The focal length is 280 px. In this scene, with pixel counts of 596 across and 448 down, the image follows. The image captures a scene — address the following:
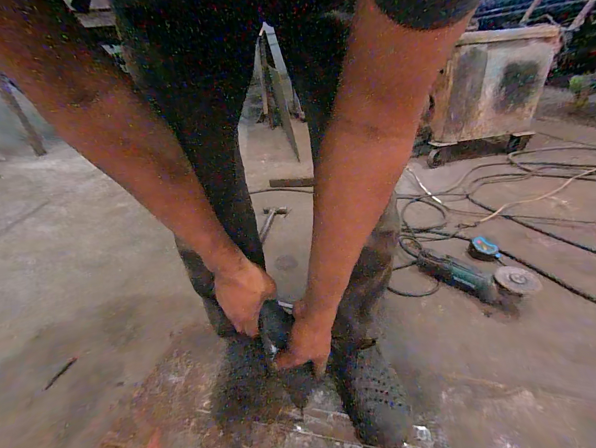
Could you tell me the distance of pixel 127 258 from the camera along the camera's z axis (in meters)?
1.008

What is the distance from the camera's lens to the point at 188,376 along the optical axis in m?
0.636

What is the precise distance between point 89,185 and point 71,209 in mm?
194

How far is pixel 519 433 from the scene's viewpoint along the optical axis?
50.3cm

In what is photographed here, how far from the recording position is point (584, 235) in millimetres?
1011

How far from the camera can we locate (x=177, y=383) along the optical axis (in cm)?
62.8

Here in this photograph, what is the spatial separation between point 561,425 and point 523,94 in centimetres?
153.3

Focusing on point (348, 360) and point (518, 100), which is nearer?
point (348, 360)

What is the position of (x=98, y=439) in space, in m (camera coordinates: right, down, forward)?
(-0.410, 0.441, 0.559)

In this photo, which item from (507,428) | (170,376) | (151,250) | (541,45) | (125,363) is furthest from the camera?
(541,45)

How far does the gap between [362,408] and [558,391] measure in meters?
0.407

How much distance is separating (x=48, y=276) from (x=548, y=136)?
2324mm

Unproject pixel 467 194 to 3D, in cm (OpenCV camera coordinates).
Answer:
(76.0, -13.2, 123.8)

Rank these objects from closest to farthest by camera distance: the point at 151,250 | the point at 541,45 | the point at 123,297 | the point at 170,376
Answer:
the point at 170,376 < the point at 123,297 < the point at 151,250 < the point at 541,45

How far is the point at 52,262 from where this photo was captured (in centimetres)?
105.6

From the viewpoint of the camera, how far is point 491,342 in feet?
2.236

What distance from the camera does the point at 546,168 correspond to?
4.340 feet

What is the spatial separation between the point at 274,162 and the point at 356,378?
136.3 centimetres

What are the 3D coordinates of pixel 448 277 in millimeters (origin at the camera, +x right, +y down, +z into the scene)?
(448, 160, 822)

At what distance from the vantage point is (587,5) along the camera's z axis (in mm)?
1280

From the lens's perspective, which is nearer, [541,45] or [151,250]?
[151,250]

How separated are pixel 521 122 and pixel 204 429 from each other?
193.2 cm

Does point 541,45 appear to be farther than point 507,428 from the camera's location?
Yes
